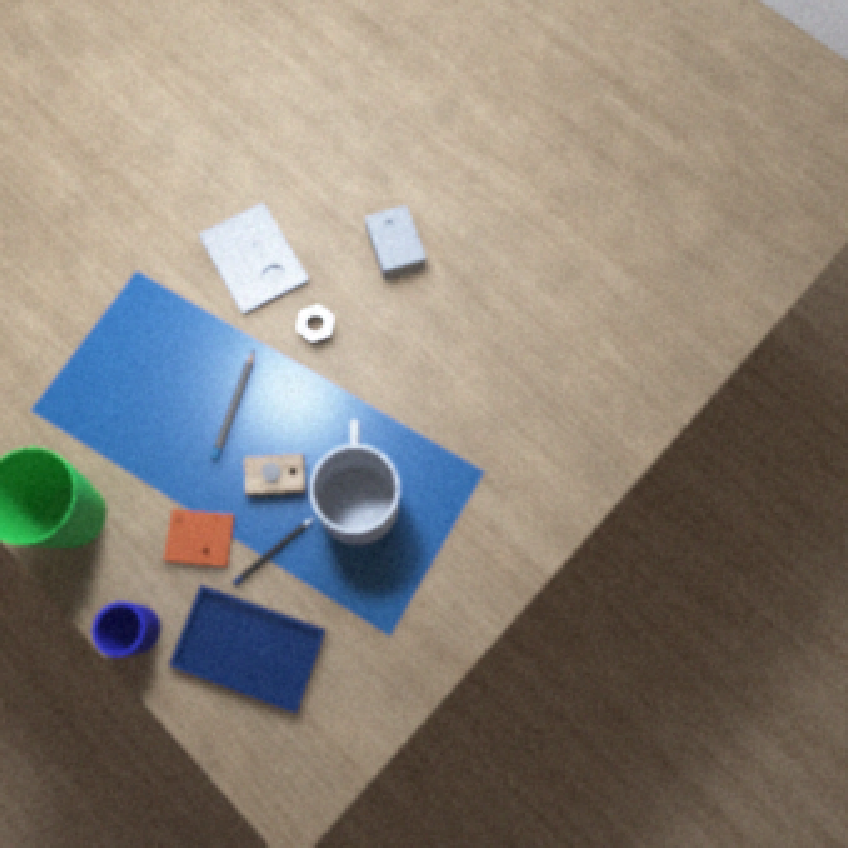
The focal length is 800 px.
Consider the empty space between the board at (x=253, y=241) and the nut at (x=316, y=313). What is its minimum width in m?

0.037

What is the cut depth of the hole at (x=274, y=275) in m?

0.007

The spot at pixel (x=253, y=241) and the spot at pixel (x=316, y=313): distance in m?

0.128

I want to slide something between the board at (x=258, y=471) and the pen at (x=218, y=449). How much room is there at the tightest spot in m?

0.030

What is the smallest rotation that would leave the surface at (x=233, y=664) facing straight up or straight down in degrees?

1

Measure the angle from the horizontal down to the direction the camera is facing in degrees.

74

